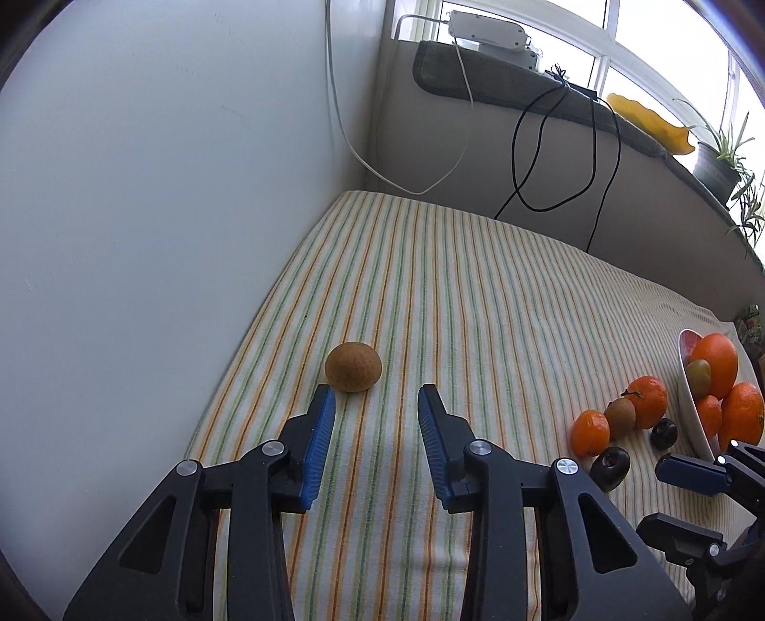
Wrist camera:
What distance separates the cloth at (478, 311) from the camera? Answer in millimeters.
195 millimeters

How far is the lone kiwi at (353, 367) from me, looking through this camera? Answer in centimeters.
13.8 centimeters

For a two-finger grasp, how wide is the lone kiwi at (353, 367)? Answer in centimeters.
2.9 centimeters

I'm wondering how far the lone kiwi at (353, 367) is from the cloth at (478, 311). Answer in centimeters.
10.3 centimeters

